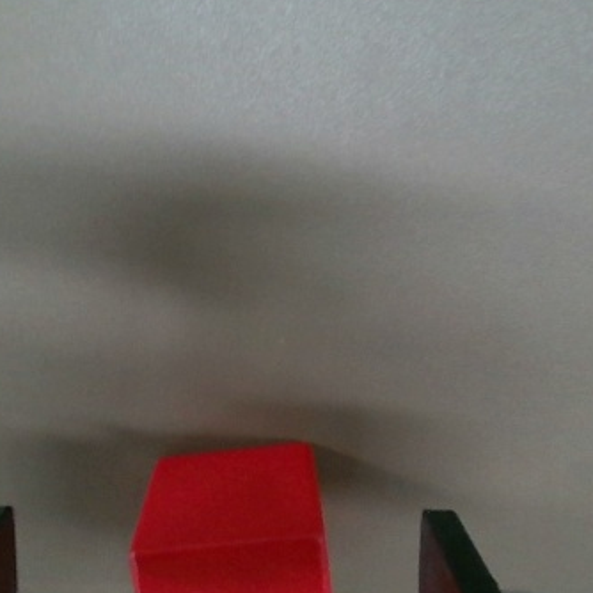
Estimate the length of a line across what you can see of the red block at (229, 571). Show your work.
Physical size ≈ 4.8 cm
Edge pixels: (135, 582), (328, 561)
Apparent size = √((328 − 135)² + (582 − 561)²) = 194 px
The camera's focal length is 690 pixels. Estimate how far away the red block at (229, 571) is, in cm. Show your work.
Depth = focal length × physical size ÷ apparent size = 690 × 4.8 ÷ 194 = 17.1 cm
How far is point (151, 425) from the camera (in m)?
0.21
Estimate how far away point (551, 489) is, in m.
0.22
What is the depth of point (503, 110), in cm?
19.2
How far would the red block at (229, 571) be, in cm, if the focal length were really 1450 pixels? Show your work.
Depth = focal length × physical size ÷ apparent size = 1450 × 4.8 ÷ 194 = 35.9 cm
